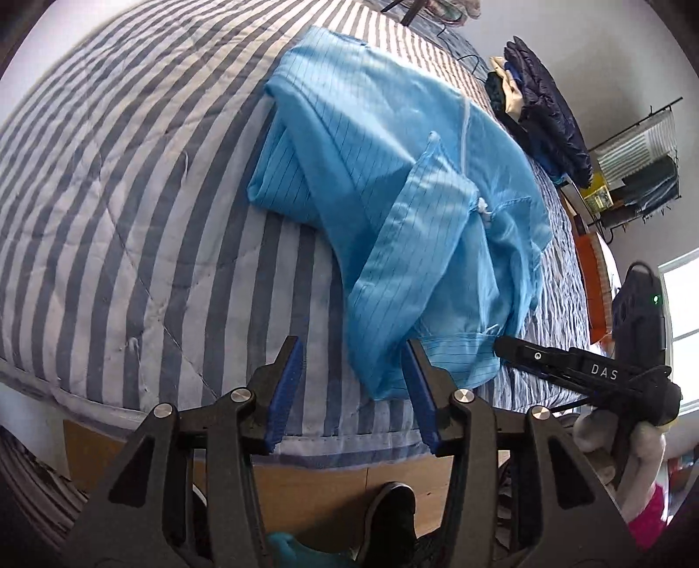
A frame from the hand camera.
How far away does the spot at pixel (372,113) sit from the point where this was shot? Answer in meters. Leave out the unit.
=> 0.160
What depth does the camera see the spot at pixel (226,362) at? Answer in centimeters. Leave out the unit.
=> 12.0
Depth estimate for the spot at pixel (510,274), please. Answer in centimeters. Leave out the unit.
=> 20.6
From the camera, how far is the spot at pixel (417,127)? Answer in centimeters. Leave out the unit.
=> 18.2
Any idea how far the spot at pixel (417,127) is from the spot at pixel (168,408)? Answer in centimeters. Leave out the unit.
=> 22.5
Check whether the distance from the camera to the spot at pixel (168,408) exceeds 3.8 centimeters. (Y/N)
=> Y
